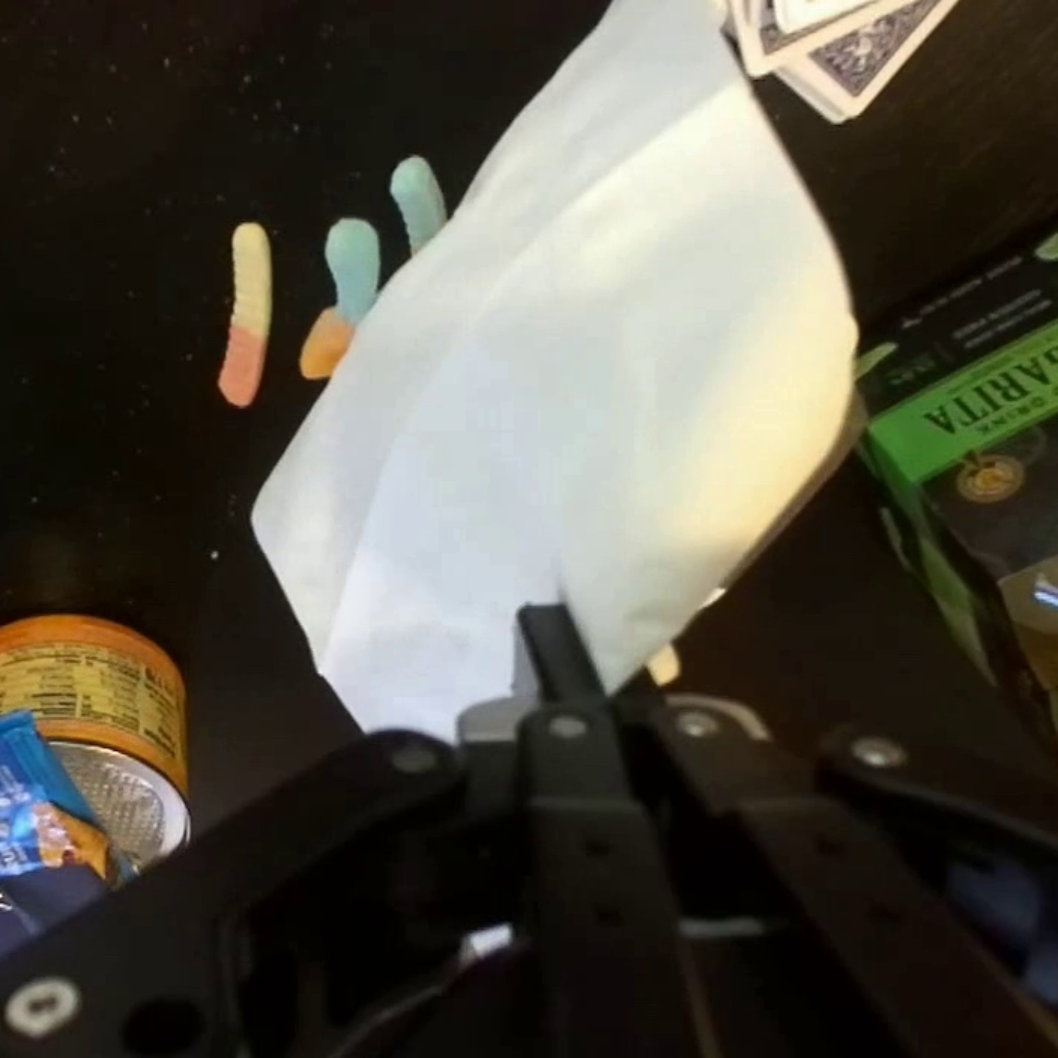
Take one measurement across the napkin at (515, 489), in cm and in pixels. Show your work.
Real size: about 11.5 cm
Edges: (347, 708), (780, 148)
Size in pixels = sqrt((780 - 347)^2 + (708 - 148)^2) = 708 px
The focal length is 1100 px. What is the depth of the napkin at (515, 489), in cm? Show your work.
Depth = focal length * real size / size in pixels = 1100 * 11.5 / 708 = 17.9 cm
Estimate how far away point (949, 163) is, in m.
0.325
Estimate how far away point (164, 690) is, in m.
0.384
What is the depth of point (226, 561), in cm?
38.0
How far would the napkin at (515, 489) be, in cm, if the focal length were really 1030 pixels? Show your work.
Depth = focal length * real size / size in pixels = 1030 * 11.5 / 708 = 16.7 cm
